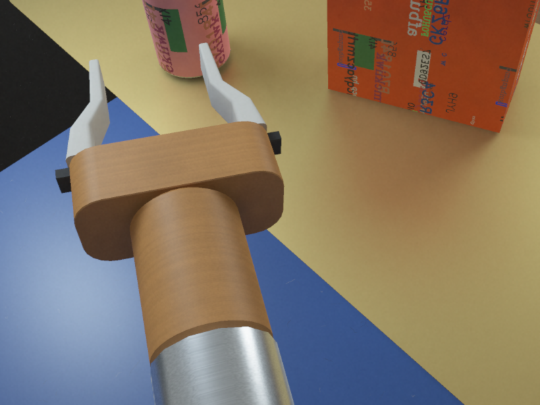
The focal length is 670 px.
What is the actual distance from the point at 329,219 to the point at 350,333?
0.298ft

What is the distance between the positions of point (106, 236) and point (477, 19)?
305 mm

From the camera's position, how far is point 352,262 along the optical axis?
18.03 inches

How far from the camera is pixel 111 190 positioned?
26.7cm

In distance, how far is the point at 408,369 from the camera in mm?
408

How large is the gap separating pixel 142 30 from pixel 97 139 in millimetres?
350

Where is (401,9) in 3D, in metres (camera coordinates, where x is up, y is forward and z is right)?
(0.137, 0.475, 0.093)

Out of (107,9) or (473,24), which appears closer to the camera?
(473,24)

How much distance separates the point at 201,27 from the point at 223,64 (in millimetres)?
51

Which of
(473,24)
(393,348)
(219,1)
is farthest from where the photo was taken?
(219,1)

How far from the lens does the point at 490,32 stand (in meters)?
0.457

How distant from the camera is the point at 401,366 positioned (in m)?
0.409

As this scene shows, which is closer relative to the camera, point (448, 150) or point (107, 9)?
point (448, 150)

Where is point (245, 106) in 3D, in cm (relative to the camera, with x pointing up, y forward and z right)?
(4.5, 31.3, -1.2)

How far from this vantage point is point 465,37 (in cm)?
46.9

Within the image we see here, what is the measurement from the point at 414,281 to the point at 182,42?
27.3 cm

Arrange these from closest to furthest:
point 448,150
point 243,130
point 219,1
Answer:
1. point 243,130
2. point 448,150
3. point 219,1

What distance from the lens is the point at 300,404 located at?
15.74 inches

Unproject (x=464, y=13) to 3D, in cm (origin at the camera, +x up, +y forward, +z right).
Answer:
(12.9, 45.5, 13.2)

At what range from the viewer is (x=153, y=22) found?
0.549 metres

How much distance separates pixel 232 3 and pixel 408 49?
0.223 meters

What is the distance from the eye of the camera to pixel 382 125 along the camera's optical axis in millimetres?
536
